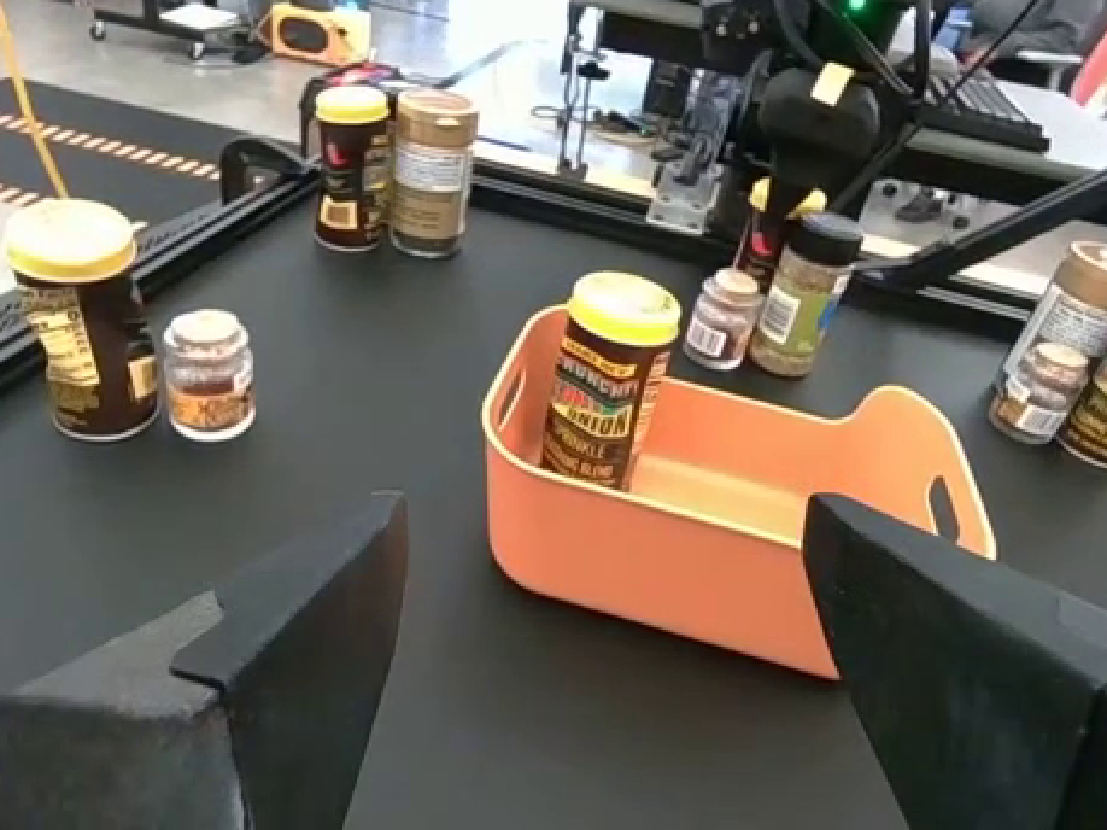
(1) Find the real distance, not the image one, between the tray seen at x=666, y=553 and the yellow-lidded jar seen at x=68, y=235. Measure in cm. Answer in a sentence.
Solution: The yellow-lidded jar seen at x=68, y=235 lies at a distance from the tray seen at x=666, y=553 of about 28.6cm.
(2) Longest side of the yellow-lidded jar seen at x=68, y=235 — how long, in cm? Answer in a sentence.
Solution: Based on the photo, the length of the yellow-lidded jar seen at x=68, y=235 is estimated at 11.3cm.
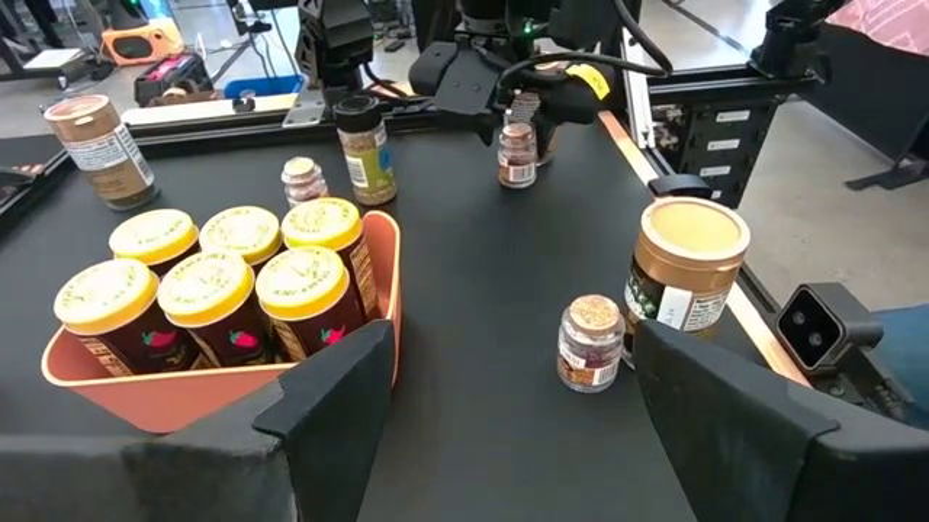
(3) Longest side of the jar seen at x=591, y=318 — how long, in cm? Answer in a sentence.
Solution: Based on the photo, the length of the jar seen at x=591, y=318 is estimated at 6.6cm.
